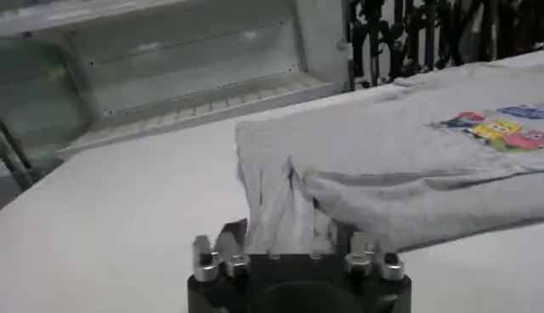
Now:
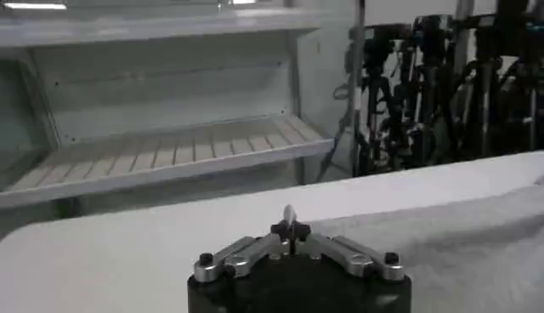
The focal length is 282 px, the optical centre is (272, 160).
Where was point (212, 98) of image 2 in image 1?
[224, 62]
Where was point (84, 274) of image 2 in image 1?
[127, 164]
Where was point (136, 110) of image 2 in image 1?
[159, 81]
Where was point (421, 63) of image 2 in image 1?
[422, 3]
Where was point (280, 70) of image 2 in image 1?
[284, 28]
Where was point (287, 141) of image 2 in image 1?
[292, 89]
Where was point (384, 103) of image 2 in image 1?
[384, 44]
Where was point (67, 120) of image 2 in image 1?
[103, 95]
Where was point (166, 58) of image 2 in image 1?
[179, 30]
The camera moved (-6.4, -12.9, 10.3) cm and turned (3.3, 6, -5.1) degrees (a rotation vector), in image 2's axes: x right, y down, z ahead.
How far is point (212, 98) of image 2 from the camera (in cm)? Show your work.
In image 1: (224, 62)
Lens distortion: small
With the camera's turn undone = (224, 62) rotated by (-3.3, -6, 5.1) degrees = (203, 73)
Shift in y = 73 − 98 = -25 px
Pixels from centre = 73 − 160 = -87 px
Depth = (focal length × move down − pixels from centre × move ahead) ÷ shift = (282 × (-12.9) − (-87) × 10.3) ÷ (-25) = (-3637.8 − (-896.1)) ÷ (-25) = -2741.7 ÷ (-25) = 109.7 cm
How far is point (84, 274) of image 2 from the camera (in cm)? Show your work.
In image 1: (127, 164)
Lens distortion: small
With the camera's turn undone = (127, 164) rotated by (-3.3, -6, 5.1) degrees = (87, 166)
Shift in y = 166 − 274 = -108 px
Pixels from centre = 166 − 160 = 6 px
Depth = (focal length × move down − pixels from centre × move ahead) ÷ shift = (282 × (-12.9) − 6 × 10.3) ÷ (-108) = (-3637.8 − 61.8) ÷ (-108) = -3699.6 ÷ (-108) = 34.3 cm
